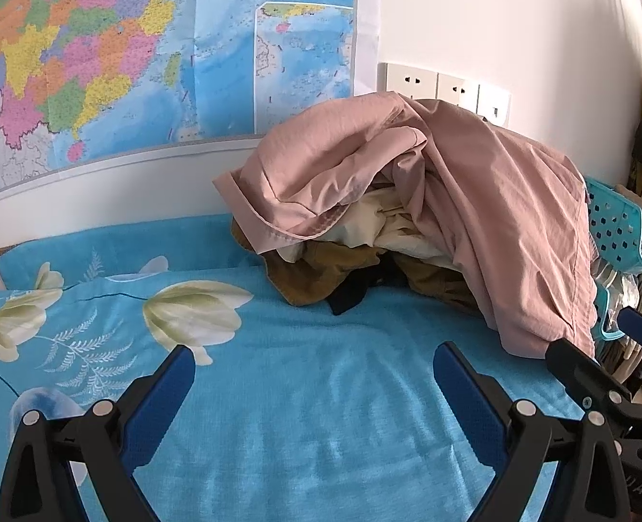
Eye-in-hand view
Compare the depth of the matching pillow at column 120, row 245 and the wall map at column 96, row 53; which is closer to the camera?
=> wall map
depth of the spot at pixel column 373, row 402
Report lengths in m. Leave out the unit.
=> 0.232
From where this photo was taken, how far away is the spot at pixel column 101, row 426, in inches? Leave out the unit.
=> 2.1
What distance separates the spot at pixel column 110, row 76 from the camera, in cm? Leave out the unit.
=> 25.0
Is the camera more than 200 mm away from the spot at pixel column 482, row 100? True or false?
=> true
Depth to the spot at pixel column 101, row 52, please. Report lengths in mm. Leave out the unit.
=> 226
